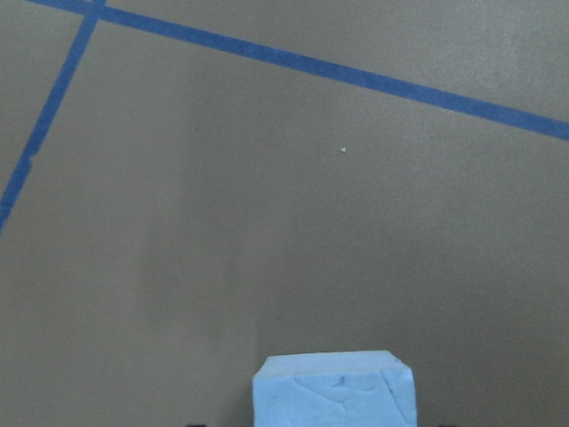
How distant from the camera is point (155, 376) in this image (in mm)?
217

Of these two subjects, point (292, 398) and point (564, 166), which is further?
point (564, 166)

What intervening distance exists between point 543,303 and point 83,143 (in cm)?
27.0

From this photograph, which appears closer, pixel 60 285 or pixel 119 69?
pixel 60 285

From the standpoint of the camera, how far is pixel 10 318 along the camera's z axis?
0.23 m

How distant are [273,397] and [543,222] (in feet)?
0.55

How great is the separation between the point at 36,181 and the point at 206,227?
10.8 cm

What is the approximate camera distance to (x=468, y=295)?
212 mm

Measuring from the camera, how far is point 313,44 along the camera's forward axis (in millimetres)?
245

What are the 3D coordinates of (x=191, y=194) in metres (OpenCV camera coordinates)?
(-0.053, -0.010, 0.234)

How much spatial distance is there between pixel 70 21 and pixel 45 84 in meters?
0.04

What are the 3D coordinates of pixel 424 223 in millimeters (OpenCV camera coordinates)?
(75, 6, 221)

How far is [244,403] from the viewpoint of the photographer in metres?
0.21

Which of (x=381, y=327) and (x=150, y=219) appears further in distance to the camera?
(x=150, y=219)

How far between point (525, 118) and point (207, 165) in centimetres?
18.0

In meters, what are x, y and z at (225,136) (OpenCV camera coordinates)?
(-0.035, -0.044, 0.239)

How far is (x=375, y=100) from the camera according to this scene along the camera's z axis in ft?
0.77

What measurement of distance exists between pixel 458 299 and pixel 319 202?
88 millimetres

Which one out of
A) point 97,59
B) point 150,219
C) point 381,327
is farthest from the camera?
point 97,59

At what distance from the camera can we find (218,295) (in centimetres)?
22.2

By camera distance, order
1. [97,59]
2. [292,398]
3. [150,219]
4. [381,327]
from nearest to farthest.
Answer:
1. [292,398]
2. [381,327]
3. [150,219]
4. [97,59]

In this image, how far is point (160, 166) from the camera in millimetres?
238

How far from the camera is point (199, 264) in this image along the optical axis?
22.6 cm
